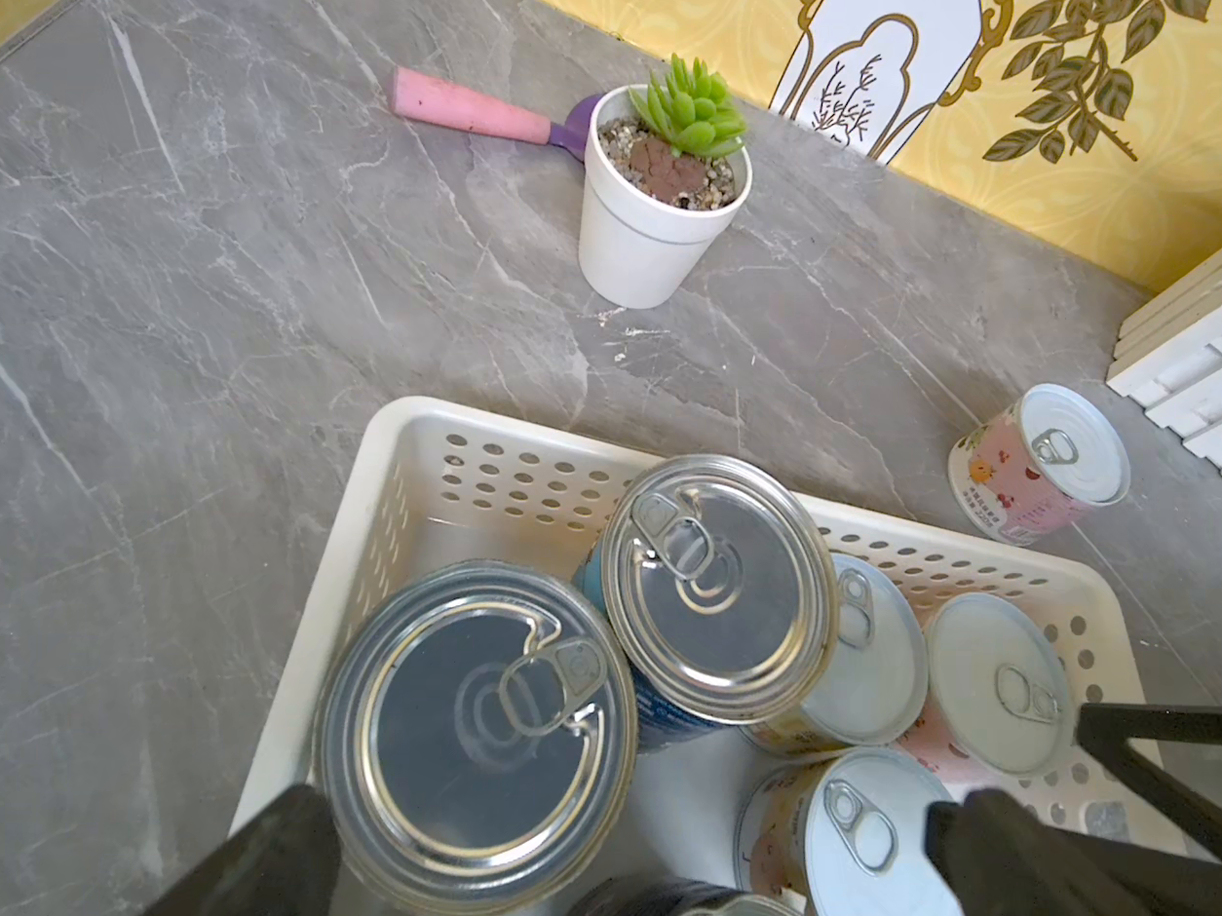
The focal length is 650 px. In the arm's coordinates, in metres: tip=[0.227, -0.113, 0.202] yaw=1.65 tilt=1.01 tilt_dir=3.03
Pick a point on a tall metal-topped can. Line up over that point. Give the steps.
Tall metal-topped can: pixel (474, 738)
Spot straight below the gripper: (530, 834)
Offset right in the picture ≈ -0.017 m
Offset up in the picture ≈ 0.021 m
Picture right, in the arm's axes = (cos(yaw), sin(yaw)) = (cos(1.65), sin(1.65)) = (-0.079, 0.997)
Picture up, in the arm's axes = (-sin(yaw), cos(yaw)) = (-0.997, -0.079)
Move = offset right × picture right + offset up × picture up = -0.017 × (-0.079, 0.997) + 0.021 × (-0.997, -0.079) = (-0.020, -0.019) m
New position = tip + move = (0.227, -0.113) + (-0.020, -0.019) = (0.207, -0.132) m
Distance to move = √((-0.020)² + (-0.019)²) = 0.028 m
Lined up already (within 0.02 m)? 0.028 ≥ 0.02, so no
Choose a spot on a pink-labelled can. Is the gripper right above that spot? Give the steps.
Pink-labelled can: pixel (1039, 465)
Spot straight below the gripper: (530, 834)
Offset right in the picture ≈ 0.282 m
Offset up in the picture ≈ 0.172 m
Picture right, in the arm's axes = (cos(yaw), sin(yaw)) = (cos(1.65), sin(1.65)) = (-0.079, 0.997)
Picture up, in the arm's axes = (-sin(yaw), cos(yaw)) = (-0.997, -0.079)
Move = offset right × picture right + offset up × picture up = 0.282 × (-0.079, 0.997) + 0.172 × (-0.997, -0.079) = (-0.194, 0.268) m
New position = tip + move = (0.227, -0.113) + (-0.194, 0.268) = (0.033, 0.155) m
Distance to move = √((-0.194)² + 0.268²) = 0.331 m
Lined up (within 0.02 m)? 0.331 ≥ 0.02, so no
